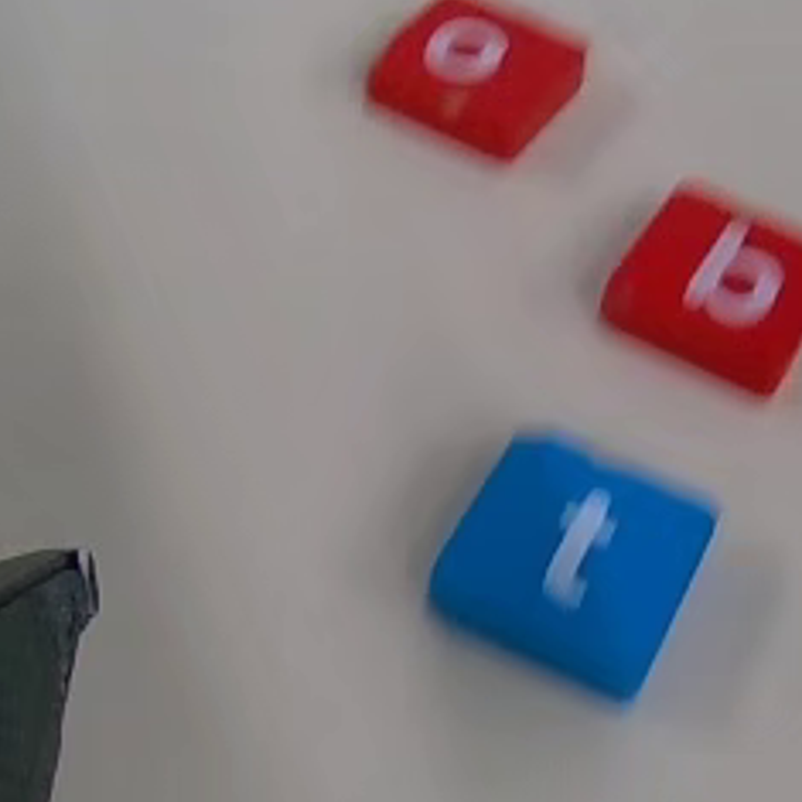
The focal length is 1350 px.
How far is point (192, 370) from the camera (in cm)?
21.0
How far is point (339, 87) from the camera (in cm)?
25.5
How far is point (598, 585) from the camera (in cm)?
18.7
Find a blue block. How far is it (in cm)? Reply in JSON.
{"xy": [568, 561], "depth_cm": 18.8}
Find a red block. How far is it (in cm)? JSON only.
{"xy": [479, 73], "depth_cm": 25.0}
